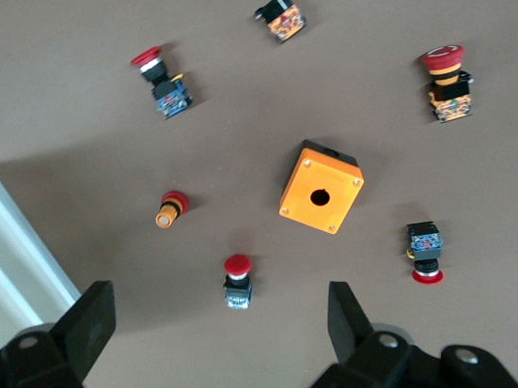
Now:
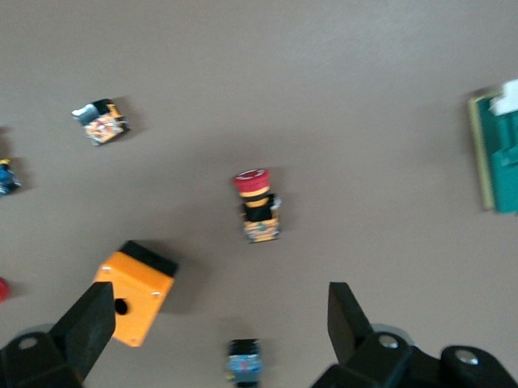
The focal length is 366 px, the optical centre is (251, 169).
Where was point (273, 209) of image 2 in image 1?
[469, 83]
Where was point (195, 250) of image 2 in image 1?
[373, 140]
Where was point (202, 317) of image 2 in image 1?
[379, 205]
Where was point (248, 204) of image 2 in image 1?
[439, 82]
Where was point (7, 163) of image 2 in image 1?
[181, 78]
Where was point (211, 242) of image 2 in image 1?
[391, 131]
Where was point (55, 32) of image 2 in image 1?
out of view
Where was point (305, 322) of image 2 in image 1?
[484, 199]
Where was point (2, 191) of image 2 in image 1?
[184, 104]
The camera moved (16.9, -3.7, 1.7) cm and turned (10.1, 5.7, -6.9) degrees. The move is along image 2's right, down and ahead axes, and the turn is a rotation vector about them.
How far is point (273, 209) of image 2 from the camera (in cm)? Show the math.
Match in image 1: (469, 83)
Lens distortion: small
With the camera's turn undone = (469, 83) rotated by (-10.1, -5.7, 6.9) degrees = (423, 174)
Shift in x = 423 - 273 = 150 px
Pixels from centre = 423 - 251 = 172 px
Depth = (focal length * move right - pixels from centre * move ahead) / shift = (366 * 16.9 - 172 * 1.7) / 150 = (6185.4 - 292.4) / 150 = 5893 / 150 = 39.3 cm
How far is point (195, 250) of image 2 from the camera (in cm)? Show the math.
Match in image 1: (373, 140)
Lens distortion: small
With the camera's turn undone = (373, 140) rotated by (-10.1, -5.7, 6.9) degrees = (333, 217)
Shift in x = 333 - 195 = 138 px
Pixels from centre = 333 - 251 = 82 px
Depth = (focal length * move right - pixels from centre * move ahead) / shift = (366 * 16.9 - 82 * 1.7) / 138 = (6185.4 - 139.4) / 138 = 6046 / 138 = 43.8 cm
